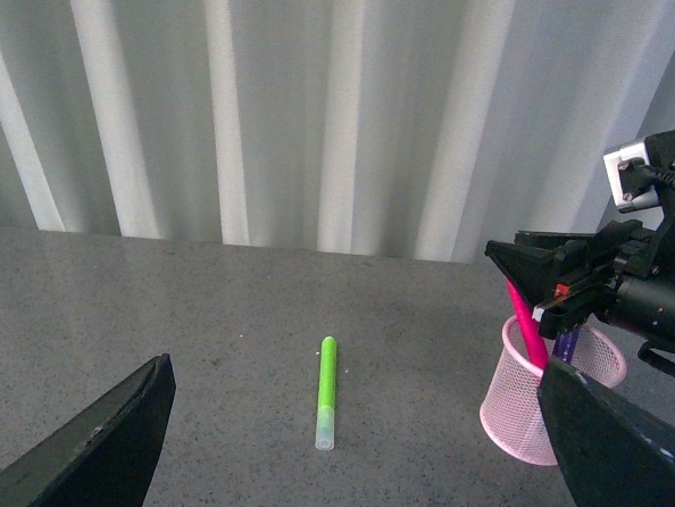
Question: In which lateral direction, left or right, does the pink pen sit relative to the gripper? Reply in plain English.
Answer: Right, I think.

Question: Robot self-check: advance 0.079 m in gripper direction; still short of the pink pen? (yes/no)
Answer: Yes.

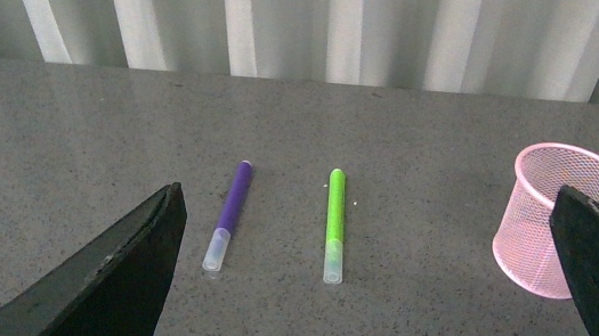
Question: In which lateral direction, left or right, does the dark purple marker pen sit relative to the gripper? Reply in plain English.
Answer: Left, I think.

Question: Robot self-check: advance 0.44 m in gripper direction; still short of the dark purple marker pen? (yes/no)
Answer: No.

